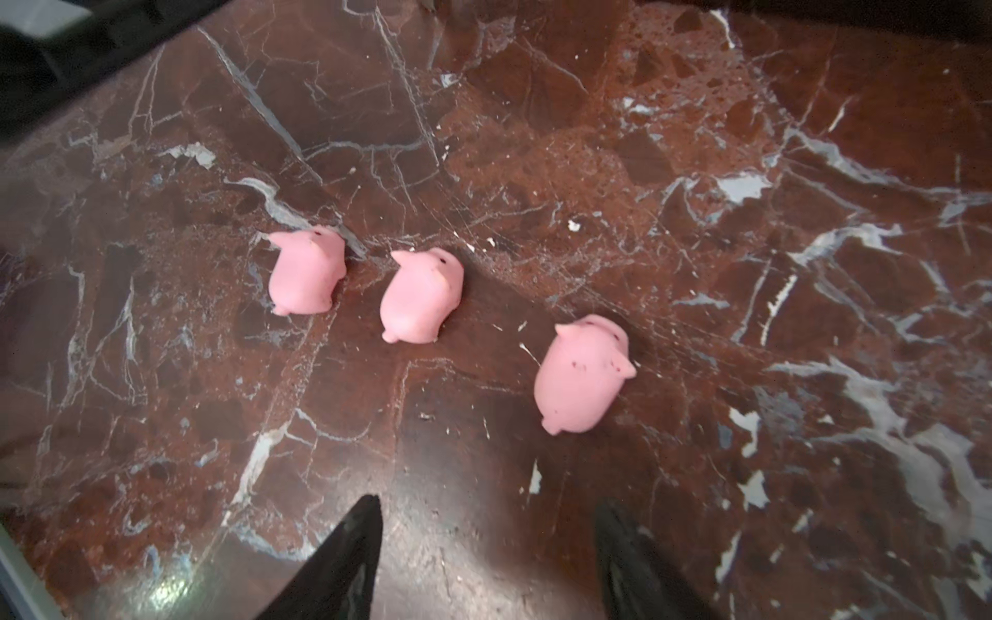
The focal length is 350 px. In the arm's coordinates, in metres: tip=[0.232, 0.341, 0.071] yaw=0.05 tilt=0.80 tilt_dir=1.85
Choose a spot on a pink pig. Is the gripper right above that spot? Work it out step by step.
Pink pig: pixel (584, 371)
Where the gripper would land: (518, 483)
Gap right in the image ≈ 0.029 m
Gap up in the image ≈ 0.041 m
Image right, in the arm's axes = (cos(yaw), sin(yaw)) = (cos(0.05), sin(0.05)) = (0.999, 0.050)
Image up, in the arm's axes = (-sin(yaw), cos(yaw)) = (-0.050, 0.999)
Move = gap right × image right + gap up × image up = 0.029 × (0.999, 0.050) + 0.041 × (-0.050, 0.999) = (0.027, 0.042) m
Goal = tip + move = (0.232, 0.341) + (0.027, 0.042) = (0.259, 0.383) m
Distance to move = √(0.027² + 0.042²) = 0.050 m
Lined up (within 0.02 m)? 0.050 ≥ 0.02, so no
